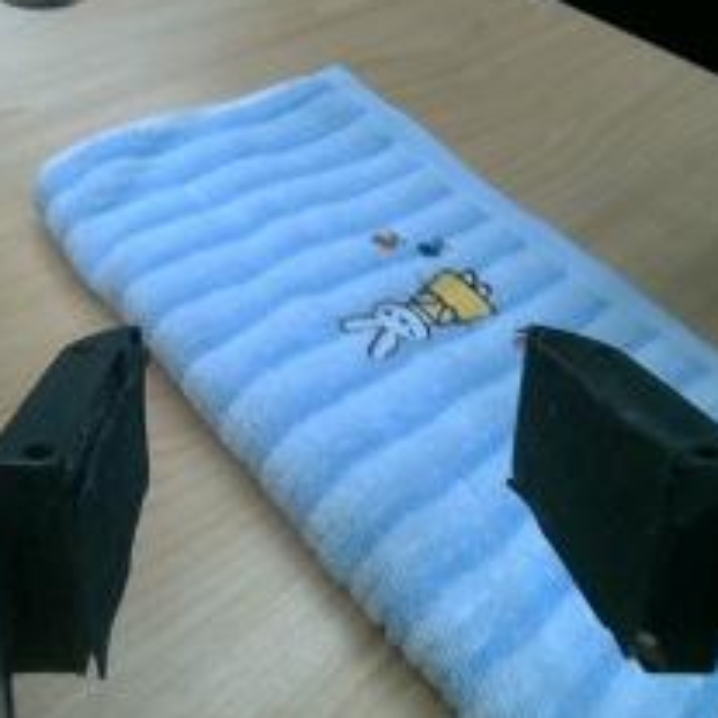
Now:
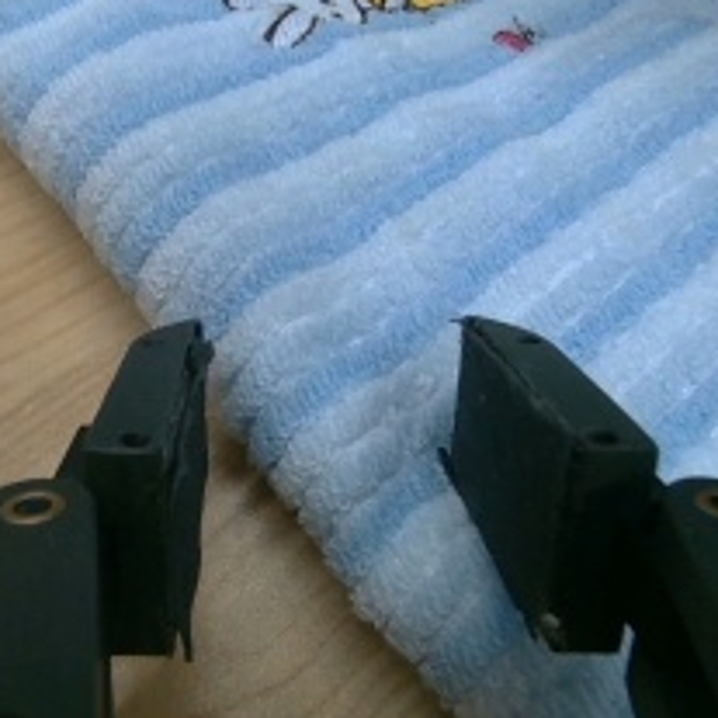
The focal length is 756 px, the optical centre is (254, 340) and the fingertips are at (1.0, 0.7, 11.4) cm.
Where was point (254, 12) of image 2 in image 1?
[360, 333]
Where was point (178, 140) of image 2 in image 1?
[326, 429]
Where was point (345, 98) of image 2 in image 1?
[423, 396]
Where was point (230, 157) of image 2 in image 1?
[359, 440]
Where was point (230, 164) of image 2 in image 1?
[359, 445]
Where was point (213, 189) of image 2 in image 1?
[351, 462]
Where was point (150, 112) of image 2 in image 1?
[307, 411]
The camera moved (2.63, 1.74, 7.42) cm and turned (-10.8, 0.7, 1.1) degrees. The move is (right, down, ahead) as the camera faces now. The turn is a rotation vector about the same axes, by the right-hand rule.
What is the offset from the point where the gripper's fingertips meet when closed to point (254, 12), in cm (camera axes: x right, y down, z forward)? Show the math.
Match in image 1: (360, 333)
Lens distortion: small
With the camera's turn undone = (360, 333) rotated by (10.8, -0.7, -1.1) degrees = (351, 187)
Disparity in y = 187 - 12 = 175 px
Pixels from centre = 187 - 340 = -153 px
Depth = (focal length · move down - pixels from centre · move ahead) / disparity = (756 · 1.74 - (-153) · 7.42) / 175 = (1315.44 - (-1135.26)) / 175 = 2450.7 / 175 = 14.0 cm
Right of the camera = (x - centre x) · depth / focal length = (254 - 254) · 14.0 / 756 = 0.0 cm
Down from the camera = (y - centre y) · depth / focal length = (12 - 340) · 14.0 / 756 = -6.1 cm
Offset = (right, down, depth) - fingertips = (0.0, -6.1, 14.0) - (1.0, 0.7, 11.4) = (-1.0, -6.8, 2.6) cm
Between the fingers? no
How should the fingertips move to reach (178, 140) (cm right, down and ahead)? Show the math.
Match in image 1: (326, 429)
Lens distortion: small
With the camera's turn undone = (326, 429) rotated by (10.8, -0.7, -1.1) degrees = (317, 285)
Disparity in y = 285 - 140 = 145 px
Pixels from centre = 285 - 340 = -55 px
Depth = (focal length · move down - pixels from centre · move ahead) / disparity = (756 · 1.74 - (-55) · 7.42) / 145 = (1315.44 - (-408.1)) / 145 = 1723.54 / 145 = 11.9 cm
Right of the camera = (x - centre x) · depth / focal length = (178 - 254) · 11.9 / 756 = -1.2 cm
Down from the camera = (y - centre y) · depth / focal length = (140 - 340) · 11.9 / 756 = -3.1 cm
Offset = (right, down, depth) - fingertips = (-1.2, -3.1, 11.9) - (1.0, 0.7, 11.4) = (-2.2, -3.8, 0.5) cm
Between the fingers? no
